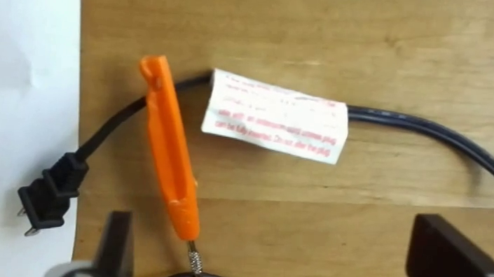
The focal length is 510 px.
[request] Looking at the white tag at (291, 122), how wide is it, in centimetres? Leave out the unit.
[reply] 3
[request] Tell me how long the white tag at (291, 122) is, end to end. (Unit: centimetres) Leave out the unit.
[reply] 6
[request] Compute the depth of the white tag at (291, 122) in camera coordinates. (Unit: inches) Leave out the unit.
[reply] 9
